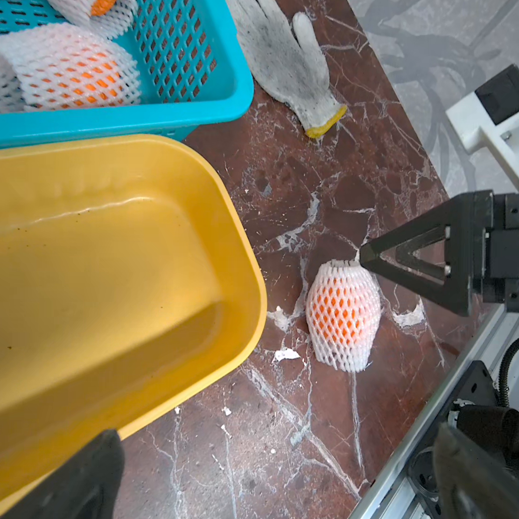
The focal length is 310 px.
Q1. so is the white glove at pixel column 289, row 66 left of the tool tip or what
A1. Nope.

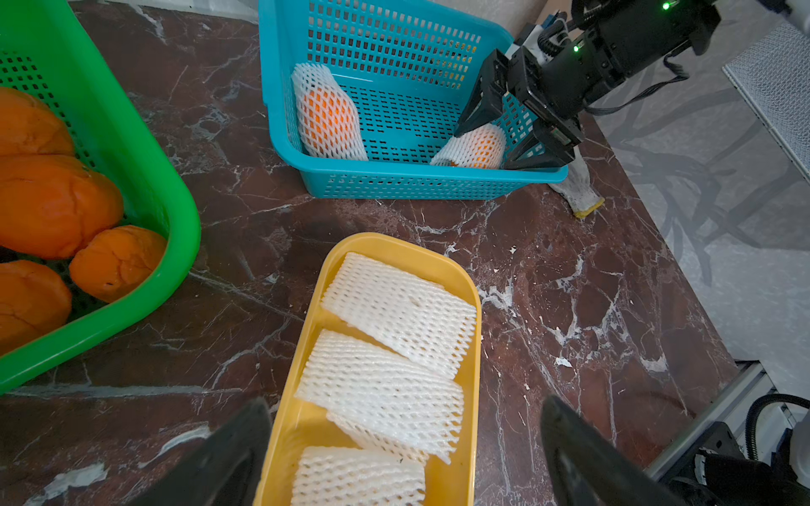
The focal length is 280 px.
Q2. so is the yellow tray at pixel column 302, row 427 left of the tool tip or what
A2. Yep.

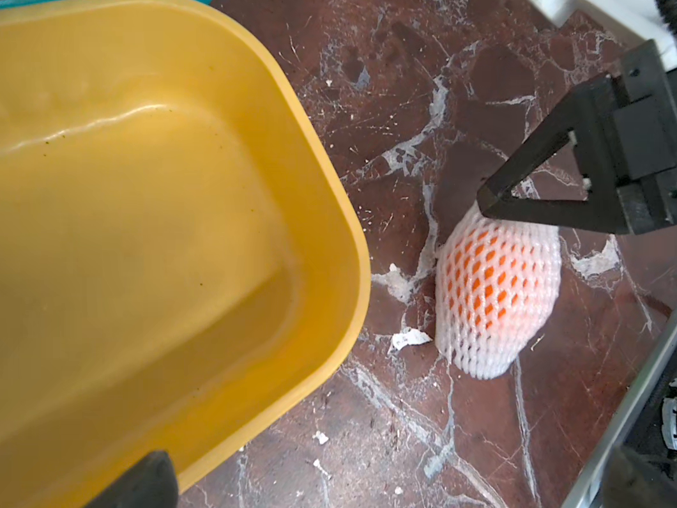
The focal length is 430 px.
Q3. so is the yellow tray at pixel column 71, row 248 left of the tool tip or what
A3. Yep.

